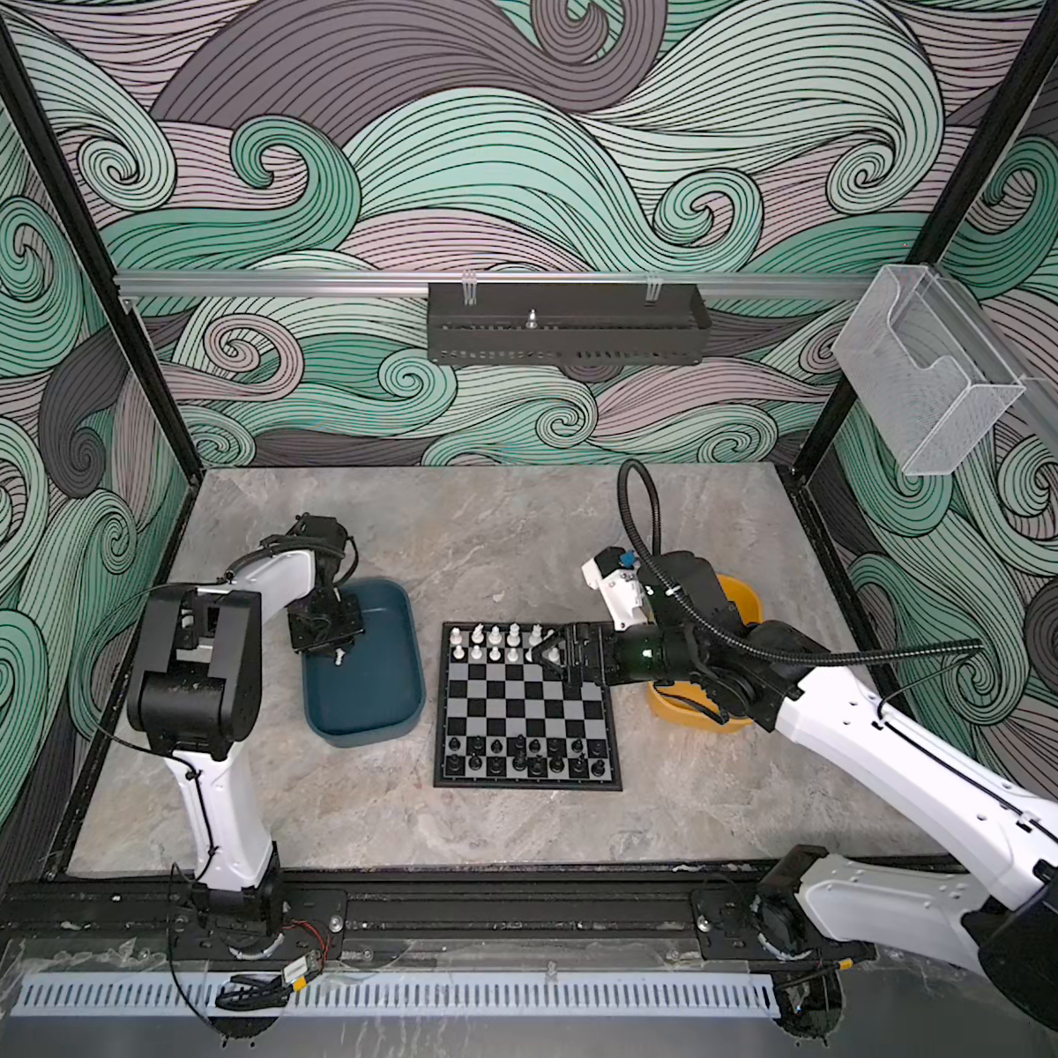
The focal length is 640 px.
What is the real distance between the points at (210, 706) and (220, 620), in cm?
7.0
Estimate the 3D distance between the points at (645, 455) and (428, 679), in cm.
62.6
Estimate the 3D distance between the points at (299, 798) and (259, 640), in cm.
38.2
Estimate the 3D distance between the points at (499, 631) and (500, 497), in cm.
32.1
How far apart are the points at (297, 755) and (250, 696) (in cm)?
37.6
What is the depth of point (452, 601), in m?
1.054
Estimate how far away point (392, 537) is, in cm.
114.9
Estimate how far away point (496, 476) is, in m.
1.252
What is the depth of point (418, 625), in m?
1.025
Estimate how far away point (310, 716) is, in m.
0.852
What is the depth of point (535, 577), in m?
1.092
